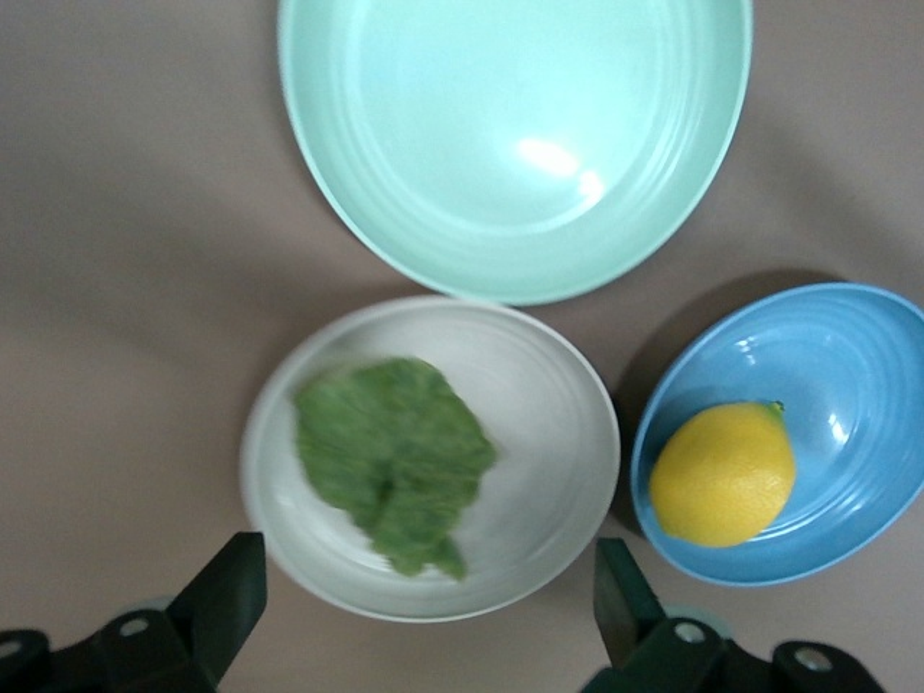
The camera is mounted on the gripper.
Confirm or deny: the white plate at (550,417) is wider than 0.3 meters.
Nope.

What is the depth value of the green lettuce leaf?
0.300 meters.

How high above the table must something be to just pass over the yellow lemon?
0.058 meters.

